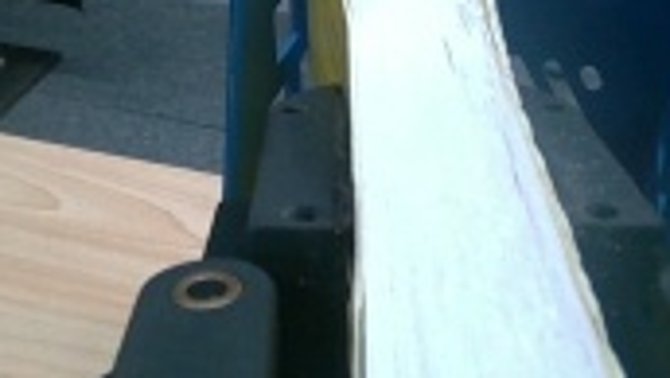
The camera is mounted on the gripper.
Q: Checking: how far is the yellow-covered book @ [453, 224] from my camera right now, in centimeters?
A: 8 cm.
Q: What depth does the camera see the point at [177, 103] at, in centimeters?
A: 155 cm.
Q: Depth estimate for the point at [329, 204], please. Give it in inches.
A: 3 in.
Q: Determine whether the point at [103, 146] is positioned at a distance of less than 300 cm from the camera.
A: Yes.
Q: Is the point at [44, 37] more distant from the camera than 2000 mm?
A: No.
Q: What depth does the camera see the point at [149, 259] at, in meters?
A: 0.38 m.
